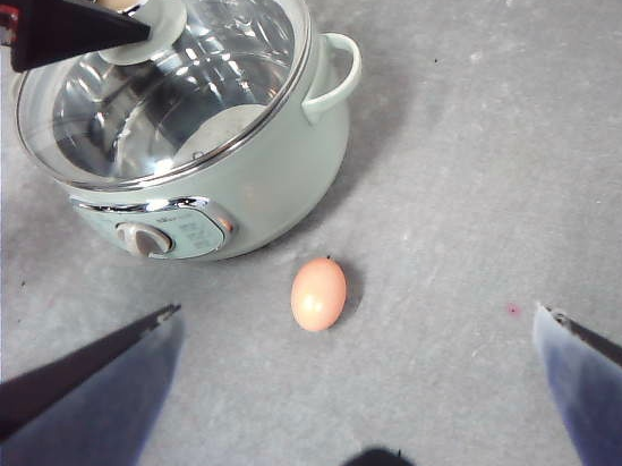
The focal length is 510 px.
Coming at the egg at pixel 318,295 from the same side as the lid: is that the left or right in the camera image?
left
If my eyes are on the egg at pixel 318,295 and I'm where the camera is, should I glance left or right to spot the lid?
left
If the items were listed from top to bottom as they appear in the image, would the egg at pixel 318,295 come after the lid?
yes
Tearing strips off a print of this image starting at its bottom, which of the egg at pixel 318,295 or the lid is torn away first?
the egg
